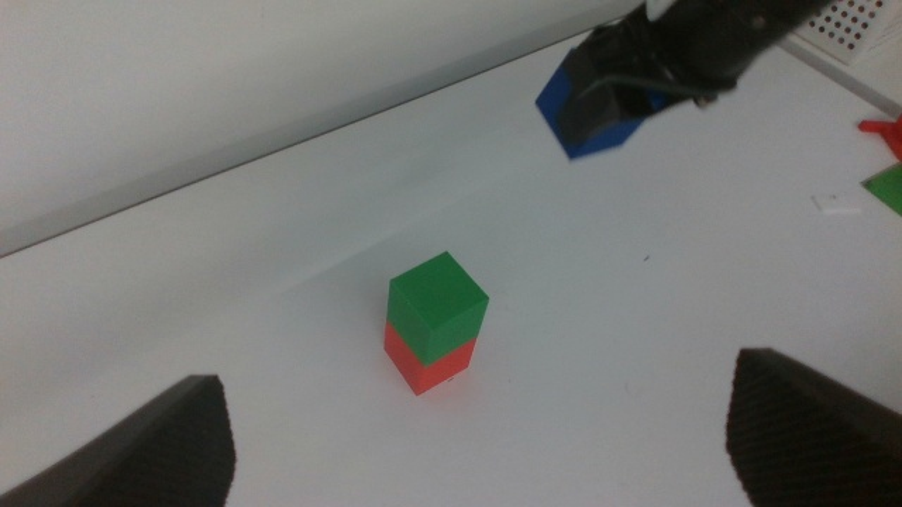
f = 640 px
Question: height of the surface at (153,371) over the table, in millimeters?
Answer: Its height is 0 millimeters.

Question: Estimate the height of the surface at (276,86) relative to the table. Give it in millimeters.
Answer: It's 28 millimeters up.

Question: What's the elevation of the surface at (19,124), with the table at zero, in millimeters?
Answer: Its height is 71 millimeters.

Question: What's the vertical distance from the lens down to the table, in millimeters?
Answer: It's 442 millimeters up.

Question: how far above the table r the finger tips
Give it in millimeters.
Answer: The drop is 333 millimeters.

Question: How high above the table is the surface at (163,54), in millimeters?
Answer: Its height is 96 millimeters.

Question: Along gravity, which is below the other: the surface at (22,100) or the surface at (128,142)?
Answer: It's the surface at (128,142).

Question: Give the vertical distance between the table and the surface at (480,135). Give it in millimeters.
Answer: It's 0 millimeters up.

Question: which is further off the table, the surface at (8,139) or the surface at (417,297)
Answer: It's the surface at (417,297).

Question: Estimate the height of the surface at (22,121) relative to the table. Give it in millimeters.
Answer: Its height is 74 millimeters.

